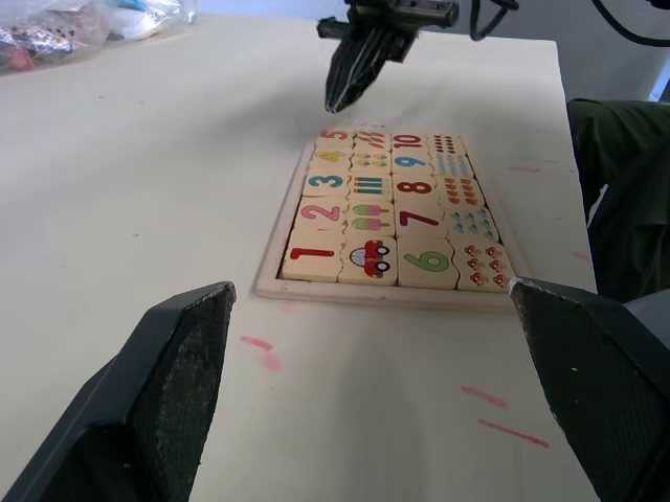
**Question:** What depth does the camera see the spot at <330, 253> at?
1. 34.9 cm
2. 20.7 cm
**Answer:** 2

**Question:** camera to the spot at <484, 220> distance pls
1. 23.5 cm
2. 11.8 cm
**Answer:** 1

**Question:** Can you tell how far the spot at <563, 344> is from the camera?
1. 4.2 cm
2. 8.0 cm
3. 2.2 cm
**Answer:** 2

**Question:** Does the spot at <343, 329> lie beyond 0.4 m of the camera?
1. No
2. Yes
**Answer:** 1

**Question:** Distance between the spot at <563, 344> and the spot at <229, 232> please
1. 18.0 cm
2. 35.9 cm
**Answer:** 1

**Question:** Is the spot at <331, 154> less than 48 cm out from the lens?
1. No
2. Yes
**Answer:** 2

